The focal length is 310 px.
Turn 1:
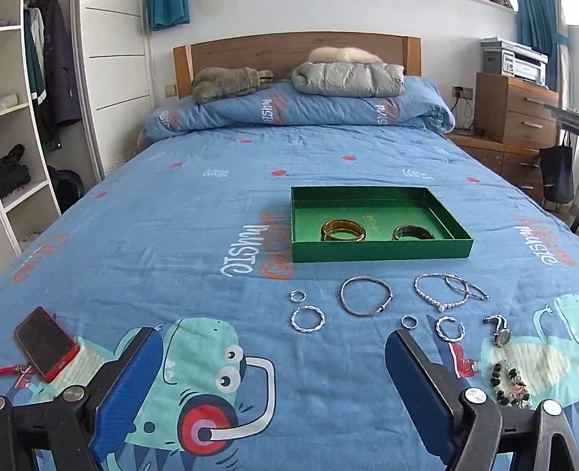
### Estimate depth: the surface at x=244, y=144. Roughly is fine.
1.1 metres.

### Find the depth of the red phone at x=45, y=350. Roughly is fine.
0.3 metres.

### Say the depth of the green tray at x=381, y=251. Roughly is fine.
0.4 metres.

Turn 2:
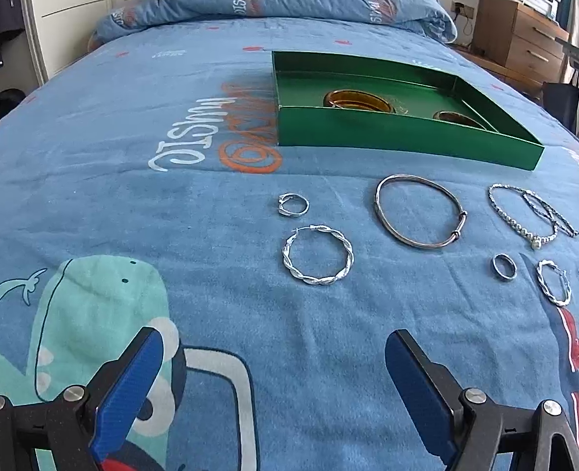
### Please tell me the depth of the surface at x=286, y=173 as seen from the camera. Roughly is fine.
0.2 metres.

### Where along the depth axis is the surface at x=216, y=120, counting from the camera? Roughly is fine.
0.3 metres.

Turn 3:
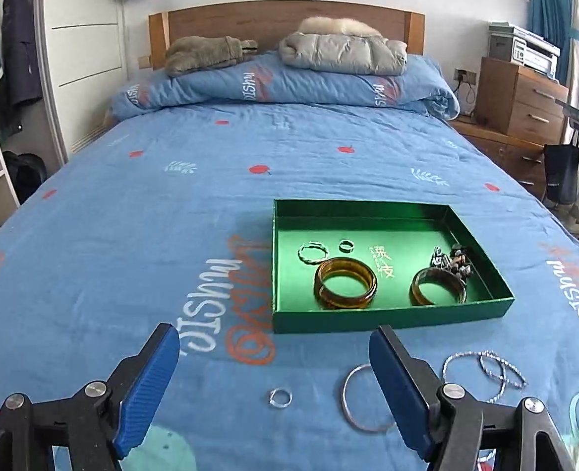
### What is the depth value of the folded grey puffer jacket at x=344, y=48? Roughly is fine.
1.1 metres.

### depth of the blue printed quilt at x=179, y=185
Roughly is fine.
0.6 metres.

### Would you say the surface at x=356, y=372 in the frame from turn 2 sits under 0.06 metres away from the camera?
No.

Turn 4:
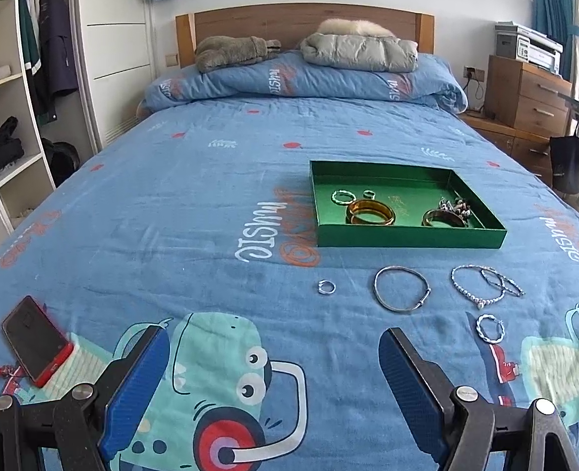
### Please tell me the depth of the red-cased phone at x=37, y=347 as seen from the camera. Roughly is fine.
0.3 metres.

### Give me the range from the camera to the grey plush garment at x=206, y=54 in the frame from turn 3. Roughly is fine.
1.1 metres.

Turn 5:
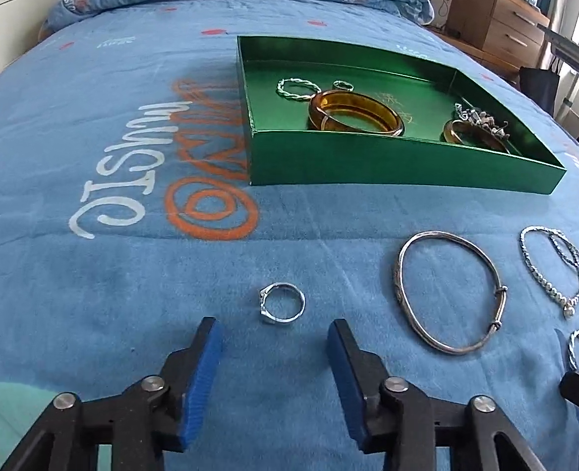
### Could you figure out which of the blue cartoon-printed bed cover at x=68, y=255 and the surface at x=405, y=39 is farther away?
The surface at x=405, y=39.

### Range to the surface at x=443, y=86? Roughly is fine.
0.3 metres.

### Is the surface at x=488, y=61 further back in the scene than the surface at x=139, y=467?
Yes.

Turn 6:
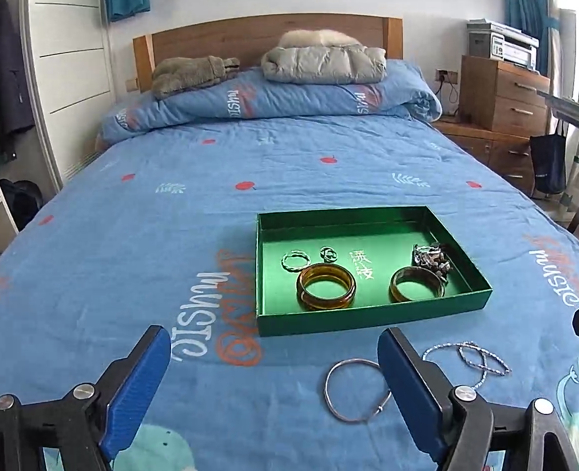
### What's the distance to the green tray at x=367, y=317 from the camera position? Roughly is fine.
0.3 metres.

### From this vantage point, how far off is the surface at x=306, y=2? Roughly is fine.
1.4 metres.

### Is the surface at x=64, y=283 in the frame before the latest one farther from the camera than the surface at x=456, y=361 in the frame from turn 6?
No.

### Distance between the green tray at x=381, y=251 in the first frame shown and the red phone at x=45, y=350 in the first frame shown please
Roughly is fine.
0.5 metres.

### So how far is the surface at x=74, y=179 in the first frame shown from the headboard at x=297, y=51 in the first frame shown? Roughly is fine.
1.5 metres.

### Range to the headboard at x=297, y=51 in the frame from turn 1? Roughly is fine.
1.6 metres.

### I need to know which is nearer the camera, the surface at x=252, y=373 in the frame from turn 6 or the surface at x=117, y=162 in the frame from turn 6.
The surface at x=252, y=373 in the frame from turn 6.

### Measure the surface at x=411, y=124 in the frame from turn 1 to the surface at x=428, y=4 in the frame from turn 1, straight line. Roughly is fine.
1.0 metres.

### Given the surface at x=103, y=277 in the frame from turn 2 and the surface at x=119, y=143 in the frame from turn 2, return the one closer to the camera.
The surface at x=103, y=277 in the frame from turn 2.

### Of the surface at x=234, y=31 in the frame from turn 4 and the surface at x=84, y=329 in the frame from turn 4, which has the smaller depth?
The surface at x=84, y=329 in the frame from turn 4.

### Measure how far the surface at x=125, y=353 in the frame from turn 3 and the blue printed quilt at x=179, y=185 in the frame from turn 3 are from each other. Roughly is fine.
0.4 metres.

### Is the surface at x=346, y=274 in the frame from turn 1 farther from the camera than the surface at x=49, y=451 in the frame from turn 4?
Yes.

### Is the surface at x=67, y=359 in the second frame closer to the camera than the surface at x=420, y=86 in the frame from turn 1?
Yes.

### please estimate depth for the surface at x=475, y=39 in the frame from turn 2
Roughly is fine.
1.4 metres.

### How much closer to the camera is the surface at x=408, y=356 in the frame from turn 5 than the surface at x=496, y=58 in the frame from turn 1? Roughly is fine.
1.2 metres.

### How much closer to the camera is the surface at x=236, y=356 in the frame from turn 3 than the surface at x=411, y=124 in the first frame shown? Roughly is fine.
1.1 metres.

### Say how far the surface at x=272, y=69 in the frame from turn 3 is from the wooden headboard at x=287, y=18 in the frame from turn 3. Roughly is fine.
0.5 metres.

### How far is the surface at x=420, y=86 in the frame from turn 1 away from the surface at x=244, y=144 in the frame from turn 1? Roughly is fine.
1.0 metres.

